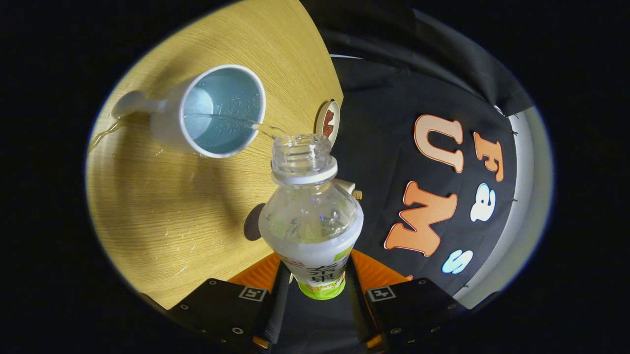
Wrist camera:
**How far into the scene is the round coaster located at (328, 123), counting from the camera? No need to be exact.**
about 57 cm

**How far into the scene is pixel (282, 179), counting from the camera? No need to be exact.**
about 8 cm

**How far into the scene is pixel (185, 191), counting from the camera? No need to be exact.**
about 17 cm

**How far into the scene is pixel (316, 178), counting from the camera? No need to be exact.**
about 8 cm

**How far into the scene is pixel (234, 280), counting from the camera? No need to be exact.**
about 8 cm

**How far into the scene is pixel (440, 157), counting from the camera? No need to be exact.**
about 59 cm

